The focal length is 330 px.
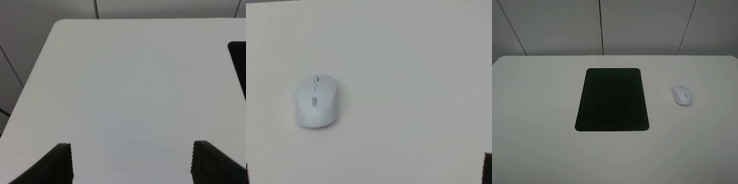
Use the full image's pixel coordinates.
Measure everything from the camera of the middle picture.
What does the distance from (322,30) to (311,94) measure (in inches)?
6.91

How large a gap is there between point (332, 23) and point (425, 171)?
327 mm

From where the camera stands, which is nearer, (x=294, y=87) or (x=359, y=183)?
(x=359, y=183)

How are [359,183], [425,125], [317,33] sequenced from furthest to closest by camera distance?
[317,33]
[425,125]
[359,183]

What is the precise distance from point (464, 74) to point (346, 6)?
0.27 metres

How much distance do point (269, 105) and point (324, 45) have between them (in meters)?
0.15

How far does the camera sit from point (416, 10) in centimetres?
64.4

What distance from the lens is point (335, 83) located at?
498 millimetres

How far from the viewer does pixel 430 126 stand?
1.520 ft

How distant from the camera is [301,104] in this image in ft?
1.51

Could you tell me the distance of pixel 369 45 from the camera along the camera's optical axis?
1.888 feet

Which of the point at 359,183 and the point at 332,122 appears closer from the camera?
the point at 359,183

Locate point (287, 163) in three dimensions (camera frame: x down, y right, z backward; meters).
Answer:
(0.091, -0.103, -0.423)

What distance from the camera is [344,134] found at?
17.84 inches

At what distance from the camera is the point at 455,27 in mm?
610

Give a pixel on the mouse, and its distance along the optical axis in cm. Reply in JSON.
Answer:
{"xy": [316, 102], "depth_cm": 46.0}

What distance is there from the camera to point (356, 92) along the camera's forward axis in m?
0.50

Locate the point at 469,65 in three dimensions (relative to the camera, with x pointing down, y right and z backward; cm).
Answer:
(-4.2, 15.9, -54.4)
